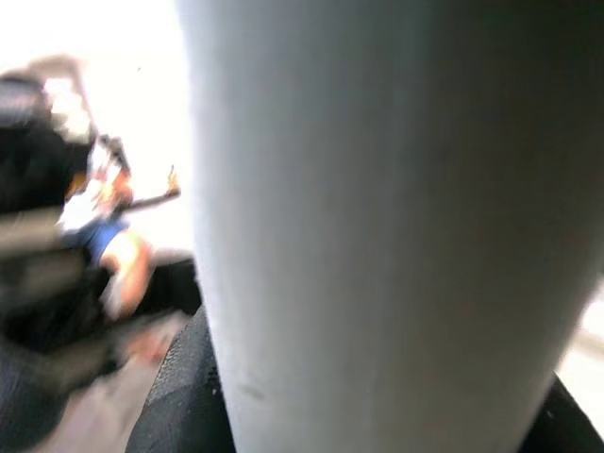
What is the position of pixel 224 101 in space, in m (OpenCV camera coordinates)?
(-0.008, -0.013, 0.042)

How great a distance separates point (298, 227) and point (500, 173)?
0.023m

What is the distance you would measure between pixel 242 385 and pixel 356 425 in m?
0.019

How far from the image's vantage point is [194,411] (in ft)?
0.206

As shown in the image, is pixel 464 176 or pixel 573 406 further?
pixel 573 406

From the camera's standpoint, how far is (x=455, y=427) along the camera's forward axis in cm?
5.9

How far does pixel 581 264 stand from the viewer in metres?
0.048

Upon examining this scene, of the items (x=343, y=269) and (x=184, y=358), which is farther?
(x=184, y=358)

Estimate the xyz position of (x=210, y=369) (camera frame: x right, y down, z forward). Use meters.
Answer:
(-0.016, 0.026, 0.067)

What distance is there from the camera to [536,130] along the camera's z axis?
1.48 inches

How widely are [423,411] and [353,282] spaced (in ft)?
0.084

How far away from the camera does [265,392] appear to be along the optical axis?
0.060 m

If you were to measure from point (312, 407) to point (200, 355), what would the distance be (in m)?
0.022

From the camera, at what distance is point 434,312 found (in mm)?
48

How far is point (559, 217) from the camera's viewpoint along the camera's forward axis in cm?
4.3

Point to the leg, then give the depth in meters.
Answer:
(377, 236), 0.044 meters

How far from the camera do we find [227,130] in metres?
0.044
